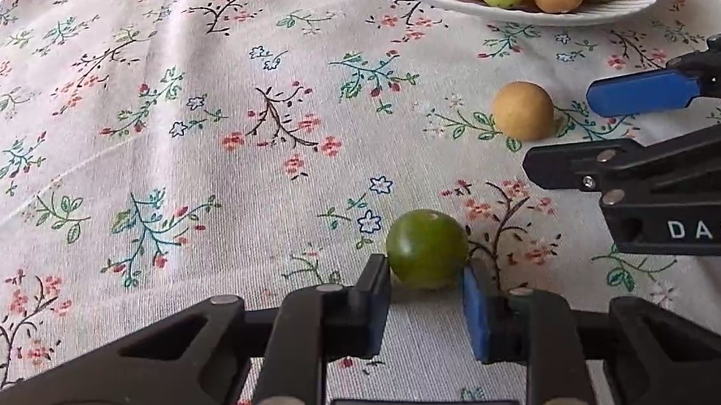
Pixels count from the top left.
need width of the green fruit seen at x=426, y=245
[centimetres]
2.6

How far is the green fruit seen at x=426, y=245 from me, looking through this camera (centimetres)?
14.8

